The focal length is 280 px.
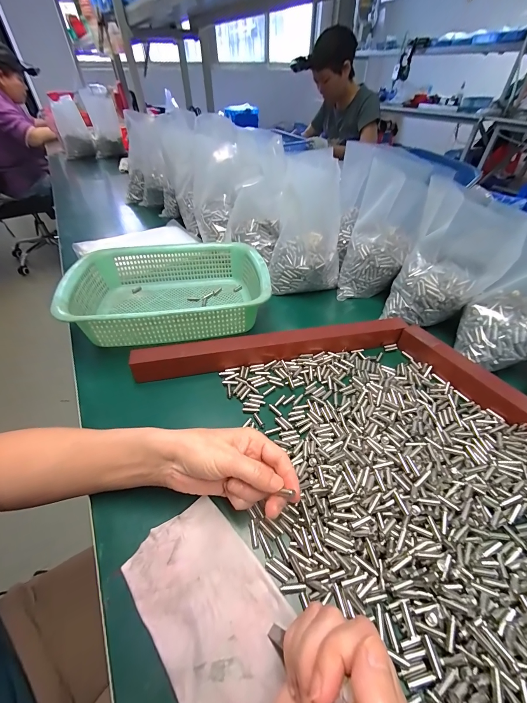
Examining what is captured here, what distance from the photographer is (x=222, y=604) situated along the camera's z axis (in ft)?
0.741

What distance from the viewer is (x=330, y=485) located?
0.276 m

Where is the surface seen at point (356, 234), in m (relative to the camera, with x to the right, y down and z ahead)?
(0.175, -0.219, 0.521)

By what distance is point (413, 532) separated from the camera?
0.839 ft

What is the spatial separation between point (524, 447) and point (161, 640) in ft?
1.260

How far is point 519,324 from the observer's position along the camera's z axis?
358 mm

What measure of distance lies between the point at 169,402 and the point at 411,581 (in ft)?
1.004

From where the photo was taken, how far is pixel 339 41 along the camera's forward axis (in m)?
1.040

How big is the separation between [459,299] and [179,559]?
469 millimetres

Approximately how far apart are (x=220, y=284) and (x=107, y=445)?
37.9 cm

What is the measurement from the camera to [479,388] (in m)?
0.362

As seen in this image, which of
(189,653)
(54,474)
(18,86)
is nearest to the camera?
(189,653)

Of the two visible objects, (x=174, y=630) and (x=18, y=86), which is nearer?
(x=174, y=630)

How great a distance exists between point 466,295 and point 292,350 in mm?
265

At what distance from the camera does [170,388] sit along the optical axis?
1.283 feet

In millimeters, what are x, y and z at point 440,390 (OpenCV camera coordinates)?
(234, 50, 371)

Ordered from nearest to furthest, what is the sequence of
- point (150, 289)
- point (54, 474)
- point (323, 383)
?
point (54, 474) → point (323, 383) → point (150, 289)

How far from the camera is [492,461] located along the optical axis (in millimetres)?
304

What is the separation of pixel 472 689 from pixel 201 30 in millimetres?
1796

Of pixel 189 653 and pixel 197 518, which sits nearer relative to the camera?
pixel 189 653

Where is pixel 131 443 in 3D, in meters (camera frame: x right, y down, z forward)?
(-0.118, 0.082, 0.260)

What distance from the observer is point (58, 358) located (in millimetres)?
1896

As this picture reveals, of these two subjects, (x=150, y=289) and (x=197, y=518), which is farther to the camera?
(x=150, y=289)
